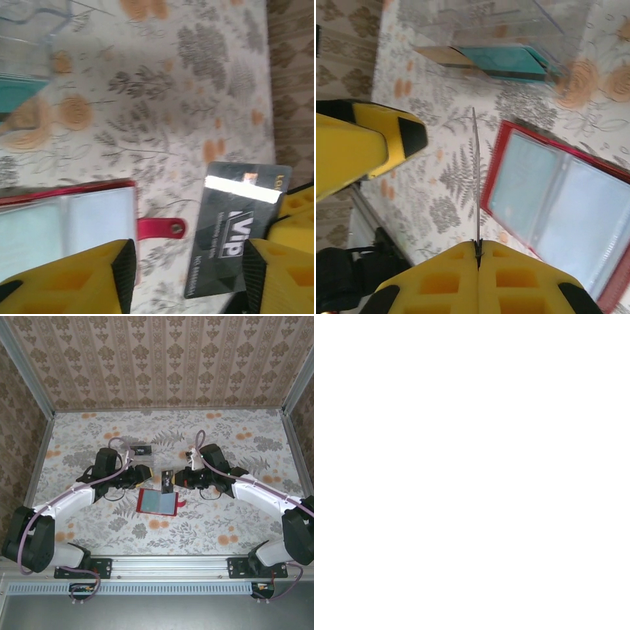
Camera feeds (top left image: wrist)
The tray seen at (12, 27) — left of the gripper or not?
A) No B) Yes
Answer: B)
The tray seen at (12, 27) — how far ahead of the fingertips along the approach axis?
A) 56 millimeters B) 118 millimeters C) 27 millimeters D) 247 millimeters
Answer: B)
